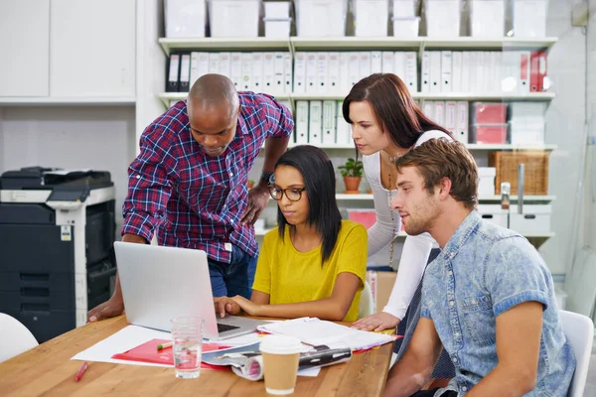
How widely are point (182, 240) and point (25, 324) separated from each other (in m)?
1.90

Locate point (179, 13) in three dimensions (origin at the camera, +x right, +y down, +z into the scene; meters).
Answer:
(-0.70, -1.10, 3.88)

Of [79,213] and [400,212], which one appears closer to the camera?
[400,212]

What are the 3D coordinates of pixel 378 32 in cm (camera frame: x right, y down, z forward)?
(47, -97, 381)

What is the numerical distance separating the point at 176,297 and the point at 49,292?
7.97 ft

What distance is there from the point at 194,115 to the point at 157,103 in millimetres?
2248

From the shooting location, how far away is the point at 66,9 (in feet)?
12.6

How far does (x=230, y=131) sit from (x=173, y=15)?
2.28 m

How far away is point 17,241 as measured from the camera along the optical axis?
3520 mm

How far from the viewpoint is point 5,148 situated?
4.28 m

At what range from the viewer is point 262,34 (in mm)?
4059

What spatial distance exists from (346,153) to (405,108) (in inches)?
90.2

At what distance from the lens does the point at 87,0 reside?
12.5ft

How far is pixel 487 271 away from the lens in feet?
4.26

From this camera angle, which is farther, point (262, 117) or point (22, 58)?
point (22, 58)

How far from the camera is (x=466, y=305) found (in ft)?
4.39

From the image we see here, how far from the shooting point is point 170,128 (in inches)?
78.5

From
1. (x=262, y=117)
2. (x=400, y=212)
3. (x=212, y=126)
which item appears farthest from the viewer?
(x=262, y=117)

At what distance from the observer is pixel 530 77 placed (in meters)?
3.47

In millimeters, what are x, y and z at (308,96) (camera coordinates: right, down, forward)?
(61, -593, 3805)

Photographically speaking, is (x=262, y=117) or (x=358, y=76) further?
(x=358, y=76)

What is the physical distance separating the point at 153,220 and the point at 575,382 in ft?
3.84

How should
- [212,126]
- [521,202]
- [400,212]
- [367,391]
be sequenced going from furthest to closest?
[521,202] > [212,126] > [400,212] > [367,391]
